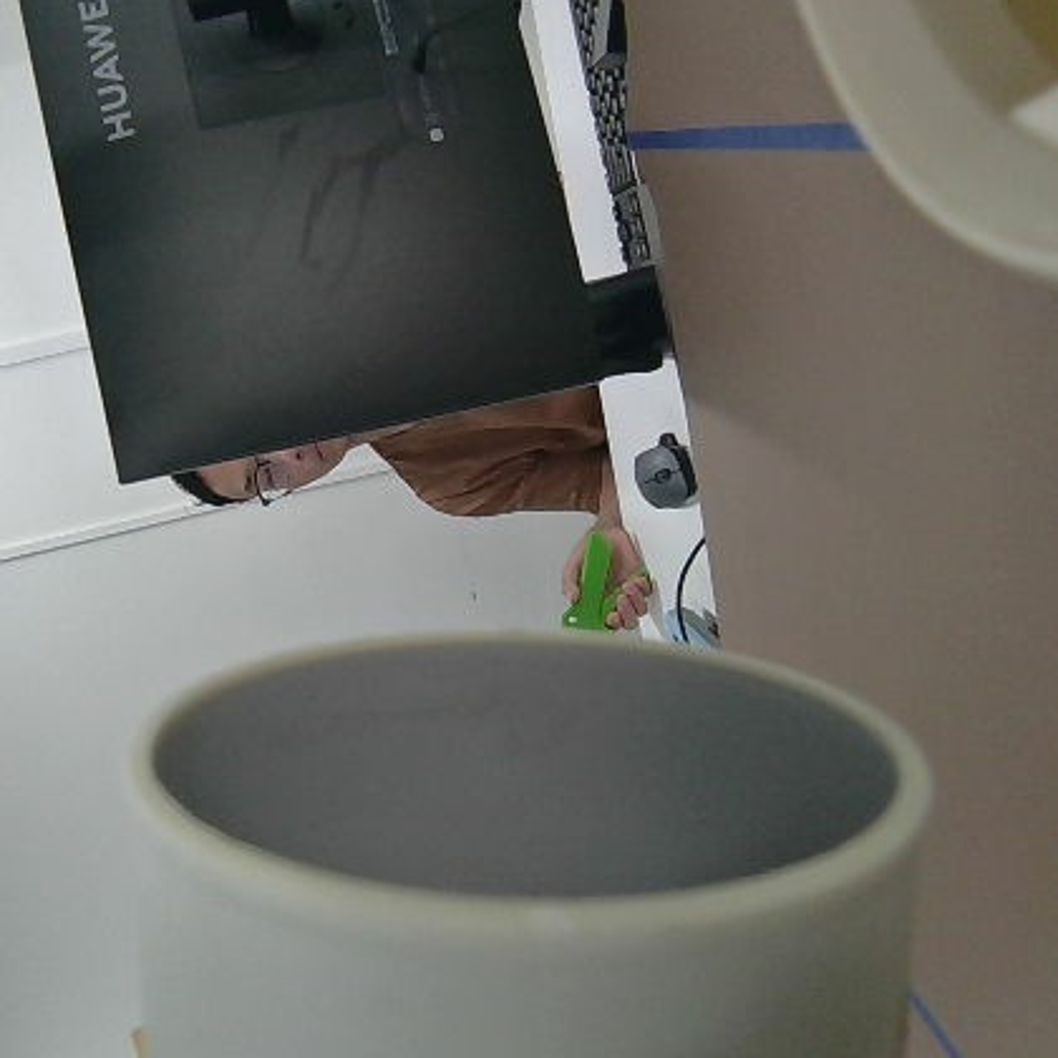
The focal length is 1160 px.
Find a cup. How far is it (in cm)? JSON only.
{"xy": [489, 877], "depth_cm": 15.6}
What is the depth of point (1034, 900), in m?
0.413
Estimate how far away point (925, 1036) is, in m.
0.549
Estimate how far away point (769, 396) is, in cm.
55.4
